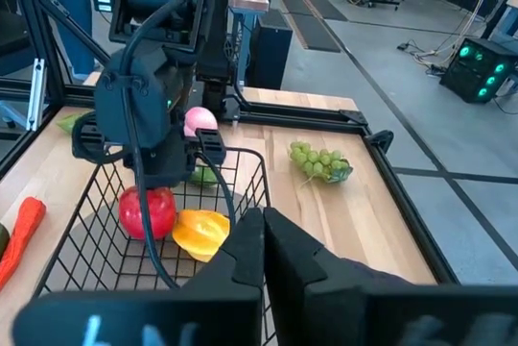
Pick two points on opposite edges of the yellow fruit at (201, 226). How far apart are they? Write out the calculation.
Actual size ≈ 6.7 cm
Endpoints: (185, 251), (212, 210)
Size in pixels = √((212 - 185)² + (251 - 210)²) = 49 px
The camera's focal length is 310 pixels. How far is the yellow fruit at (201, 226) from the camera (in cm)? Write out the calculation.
Depth = focal length · actual size / size in pixels = 310 · 6.7 / 49 = 42.4 cm
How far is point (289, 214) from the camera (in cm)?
54.0
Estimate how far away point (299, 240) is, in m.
0.08
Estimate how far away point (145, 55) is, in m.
0.26
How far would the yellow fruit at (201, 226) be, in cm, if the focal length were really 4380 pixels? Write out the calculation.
Depth = focal length · actual size / size in pixels = 4380 · 6.7 / 49 = 598.9 cm
